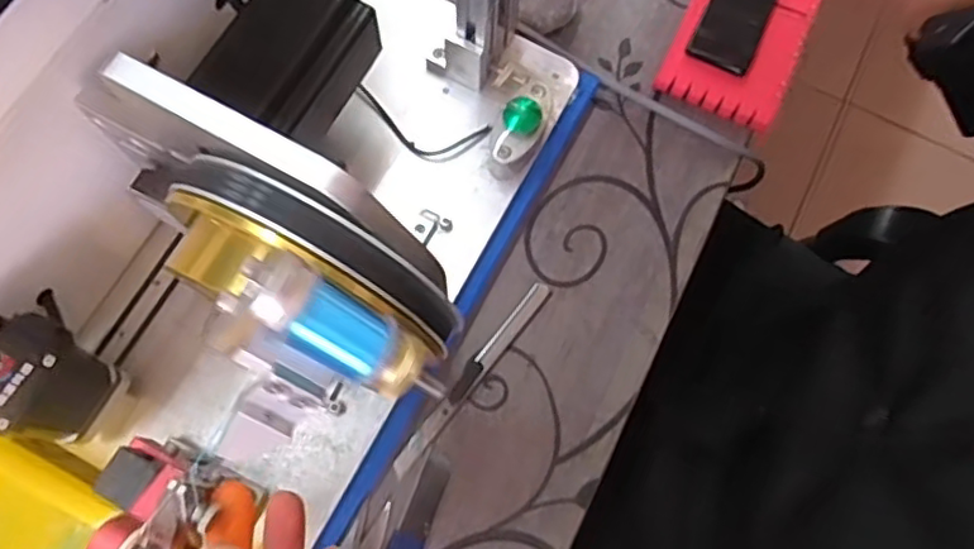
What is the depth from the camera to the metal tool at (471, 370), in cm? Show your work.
Edge pixels: (544, 284), (394, 473)
Real size parallel to the image plane ≈ 14.4 cm
Size in the image = √((544 - 394)² + (473 - 284)²) = 241 px
Focal length ≈ 710 px
Distance = focal length · real size / size in the image = 710 · 14.4 / 241 = 42.4 cm
